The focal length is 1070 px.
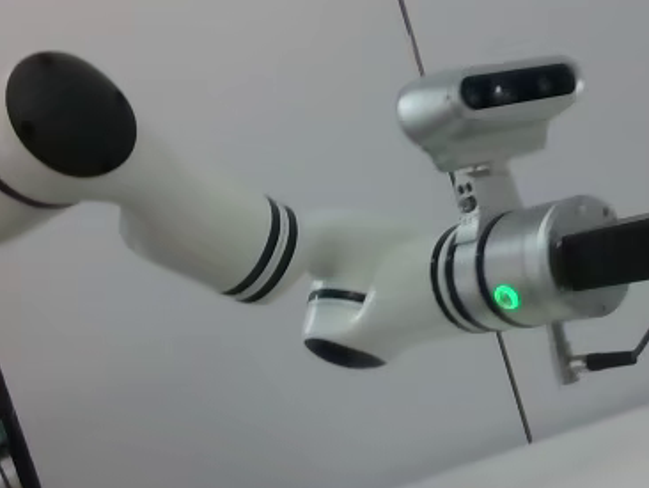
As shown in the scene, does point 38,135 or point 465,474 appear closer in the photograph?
point 38,135

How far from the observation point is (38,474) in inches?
34.89

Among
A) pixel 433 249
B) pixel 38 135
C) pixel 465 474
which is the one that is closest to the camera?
pixel 38 135

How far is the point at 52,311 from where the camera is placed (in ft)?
2.878

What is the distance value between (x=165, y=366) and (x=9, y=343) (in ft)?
0.398

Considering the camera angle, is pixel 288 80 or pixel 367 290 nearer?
pixel 367 290

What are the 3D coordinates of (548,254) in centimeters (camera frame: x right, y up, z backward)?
(9.7, -0.5, -45.7)

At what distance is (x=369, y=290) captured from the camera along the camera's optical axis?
560 millimetres

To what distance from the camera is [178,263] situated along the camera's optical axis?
538mm

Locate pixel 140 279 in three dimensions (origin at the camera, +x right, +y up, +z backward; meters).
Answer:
(-0.145, -0.028, -0.874)

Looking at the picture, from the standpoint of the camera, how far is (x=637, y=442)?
77.6 centimetres

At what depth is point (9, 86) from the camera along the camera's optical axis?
45.8cm

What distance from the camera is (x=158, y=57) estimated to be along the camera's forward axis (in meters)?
0.856

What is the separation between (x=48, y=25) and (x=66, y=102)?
16.65 inches

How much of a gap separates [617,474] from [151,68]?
18.32 inches

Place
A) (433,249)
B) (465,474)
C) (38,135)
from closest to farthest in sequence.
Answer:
(38,135) < (433,249) < (465,474)

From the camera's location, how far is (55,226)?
872mm

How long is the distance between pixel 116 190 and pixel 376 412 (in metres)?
0.442

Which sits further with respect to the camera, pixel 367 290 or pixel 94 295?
pixel 94 295

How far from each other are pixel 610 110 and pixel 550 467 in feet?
0.954

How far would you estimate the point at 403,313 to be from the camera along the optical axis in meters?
0.544

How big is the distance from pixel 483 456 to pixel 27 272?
1.290 feet

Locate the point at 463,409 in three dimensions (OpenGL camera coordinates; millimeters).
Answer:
(114, -136, -876)
